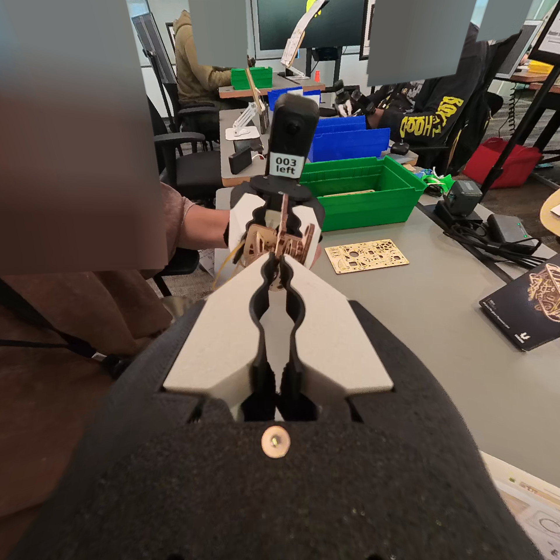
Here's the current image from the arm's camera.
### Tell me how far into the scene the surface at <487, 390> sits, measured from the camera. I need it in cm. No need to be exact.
33 centimeters

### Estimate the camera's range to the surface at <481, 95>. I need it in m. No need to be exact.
1.11 meters

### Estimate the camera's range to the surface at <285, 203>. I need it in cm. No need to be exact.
19 centimeters

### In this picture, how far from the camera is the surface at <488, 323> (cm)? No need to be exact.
41 centimeters

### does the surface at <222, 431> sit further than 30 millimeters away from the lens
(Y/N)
Y

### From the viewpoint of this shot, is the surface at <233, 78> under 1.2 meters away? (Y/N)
N

